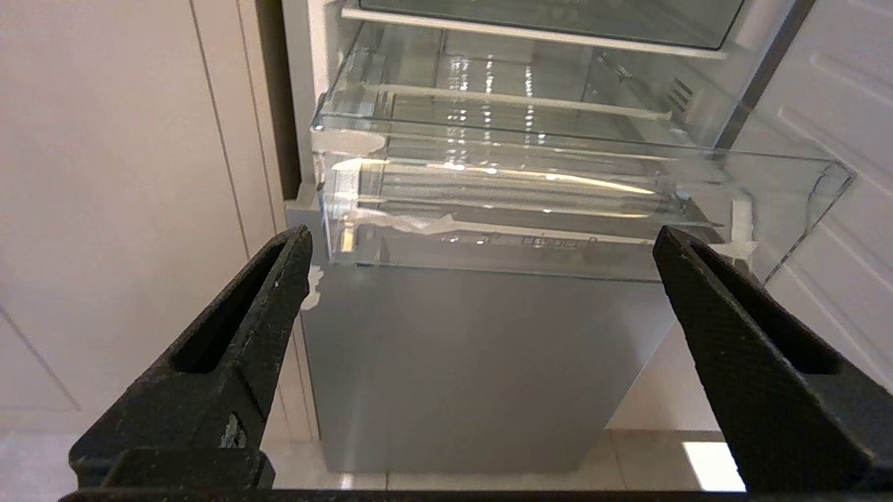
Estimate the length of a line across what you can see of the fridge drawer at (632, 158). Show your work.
Physical span ≈ 44.7 cm
Opposite edges: (314, 141), (850, 171)
Span in the image = √((850 - 314)² + (171 - 141)²) = 537 px
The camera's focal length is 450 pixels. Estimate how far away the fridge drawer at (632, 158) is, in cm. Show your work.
Distance from the camera = focal length × physical span / span in the image = 450 × 44.7 / 537 = 37.5 cm
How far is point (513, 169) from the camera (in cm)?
35.1
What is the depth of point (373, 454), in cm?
99.4
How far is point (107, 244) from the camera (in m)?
0.707
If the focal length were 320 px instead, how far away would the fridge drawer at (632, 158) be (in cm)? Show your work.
Distance from the camera = focal length × physical span / span in the image = 320 × 44.7 / 537 = 26.6 cm
